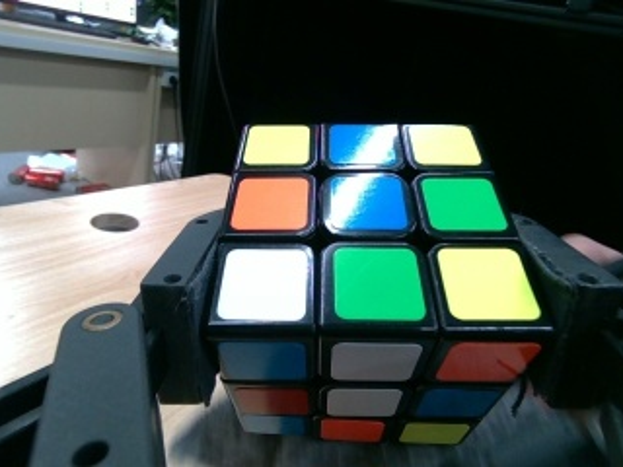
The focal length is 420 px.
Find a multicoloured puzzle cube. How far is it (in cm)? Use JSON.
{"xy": [380, 323], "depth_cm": 7.6}
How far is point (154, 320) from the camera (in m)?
0.073
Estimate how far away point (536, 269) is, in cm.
8.3
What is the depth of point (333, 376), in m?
0.086
